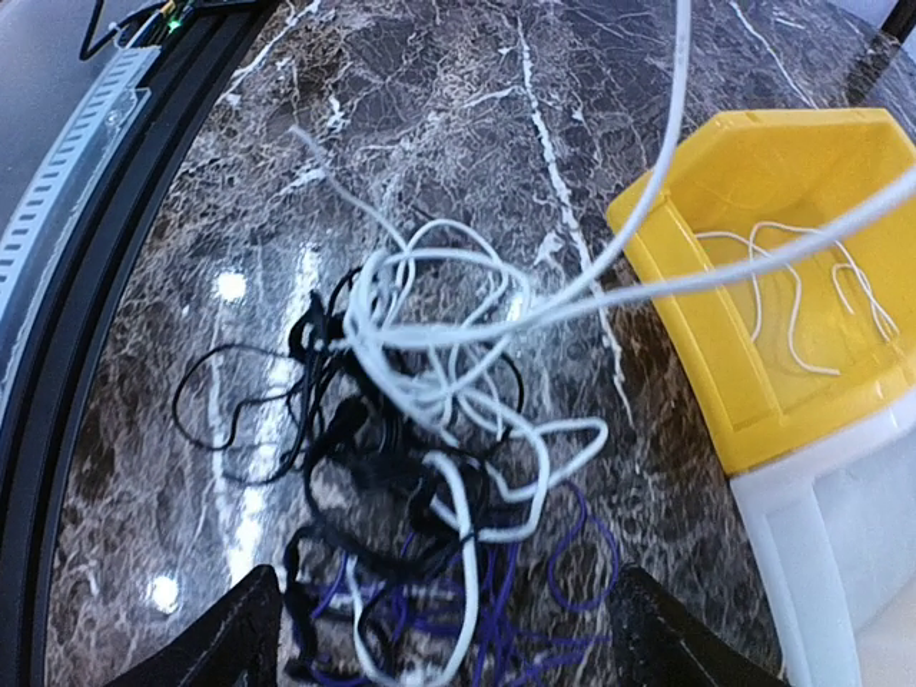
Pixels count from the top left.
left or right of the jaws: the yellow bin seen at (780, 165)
right
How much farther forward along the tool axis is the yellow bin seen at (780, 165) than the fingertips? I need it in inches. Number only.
5.4
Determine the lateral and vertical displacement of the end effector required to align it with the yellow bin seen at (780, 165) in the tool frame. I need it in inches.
right 6.1, up 3.3
